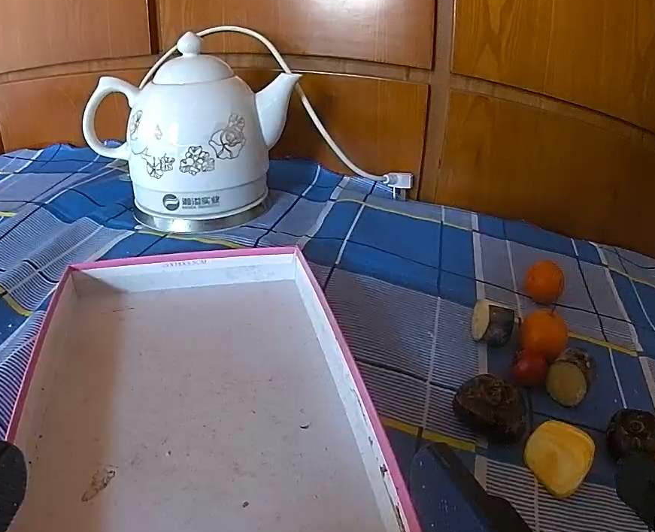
Distance, the pink-rimmed tray @ 387,461 to the spot at pixel 388,136?
Answer:
44.9 cm
So how far away from us is the spot at pixel 465,83 in this picture?
Answer:
51.9 cm
Taking the pink-rimmed tray @ 387,461 as the reference, how far behind it is the spot at pixel 388,136 in depth?
Answer:
36.8 cm
How big is the depth gap between the spot at pixel 125,376 and the spot at pixel 65,514?
Answer:
8.8 cm
What's the z-distance of the spot at pixel 370,436 from the camera?
Answer:
22.0 cm
i need the depth for the spot at pixel 451,159
Answer:
56.6 cm
How much distance separates the camera from the spot at pixel 437,236?
Answer:
48.4 cm
